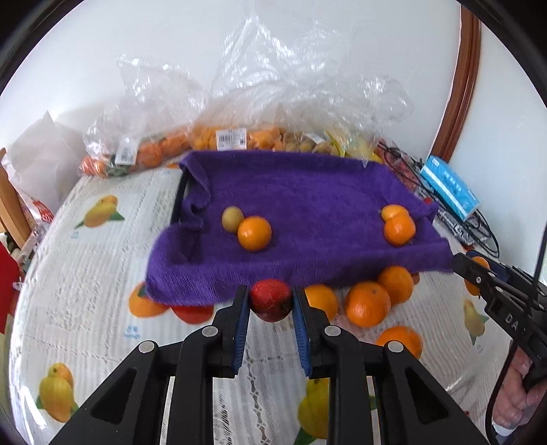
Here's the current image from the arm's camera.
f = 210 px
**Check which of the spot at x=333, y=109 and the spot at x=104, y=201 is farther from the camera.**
the spot at x=333, y=109

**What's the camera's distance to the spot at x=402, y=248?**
19.3 cm

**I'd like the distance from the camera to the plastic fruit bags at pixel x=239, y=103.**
27.7 cm

